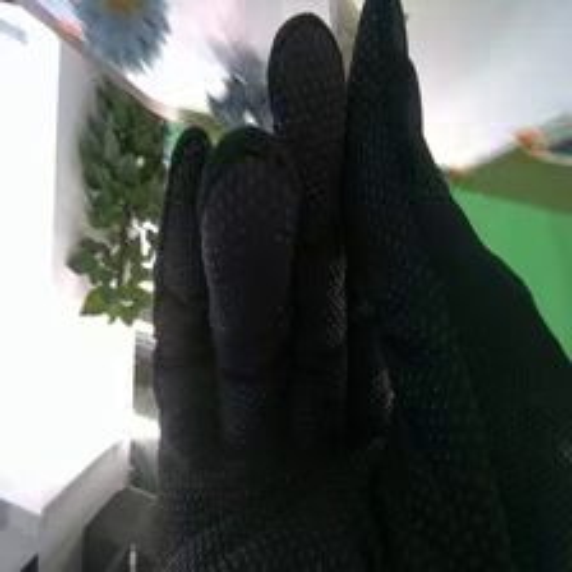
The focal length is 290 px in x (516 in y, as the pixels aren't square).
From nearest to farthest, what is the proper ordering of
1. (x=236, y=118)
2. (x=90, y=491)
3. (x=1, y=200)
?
(x=236, y=118), (x=1, y=200), (x=90, y=491)

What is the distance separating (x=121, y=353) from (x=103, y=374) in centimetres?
24.9

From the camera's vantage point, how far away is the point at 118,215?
258.6 cm

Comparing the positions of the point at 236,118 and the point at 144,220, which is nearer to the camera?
the point at 236,118

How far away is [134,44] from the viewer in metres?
0.117

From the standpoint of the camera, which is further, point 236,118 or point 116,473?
point 116,473

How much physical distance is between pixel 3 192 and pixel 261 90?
287.1 centimetres

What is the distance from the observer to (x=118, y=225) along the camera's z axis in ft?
8.597

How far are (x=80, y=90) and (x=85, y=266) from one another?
836mm

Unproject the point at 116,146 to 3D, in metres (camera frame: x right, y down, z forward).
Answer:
(-1.472, -0.659, 2.443)

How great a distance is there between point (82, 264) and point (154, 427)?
5.305 ft

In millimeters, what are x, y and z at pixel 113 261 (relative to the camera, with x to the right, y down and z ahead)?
(-1634, -117, 2675)

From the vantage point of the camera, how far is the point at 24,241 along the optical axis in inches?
88.15

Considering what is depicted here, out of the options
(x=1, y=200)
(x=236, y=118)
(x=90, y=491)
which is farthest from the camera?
(x=90, y=491)

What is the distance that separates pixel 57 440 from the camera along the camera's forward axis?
264.0 centimetres

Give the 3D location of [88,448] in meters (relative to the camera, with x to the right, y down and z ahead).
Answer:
(-2.113, 0.972, 3.010)

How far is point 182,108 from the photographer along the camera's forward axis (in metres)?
0.286

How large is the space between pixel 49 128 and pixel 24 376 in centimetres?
119.9

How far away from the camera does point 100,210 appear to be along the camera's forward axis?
8.277ft

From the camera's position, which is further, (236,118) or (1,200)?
(1,200)

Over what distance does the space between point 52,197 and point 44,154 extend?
0.632 feet

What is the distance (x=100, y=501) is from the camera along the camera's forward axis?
3.211 metres

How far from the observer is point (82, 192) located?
2494 millimetres
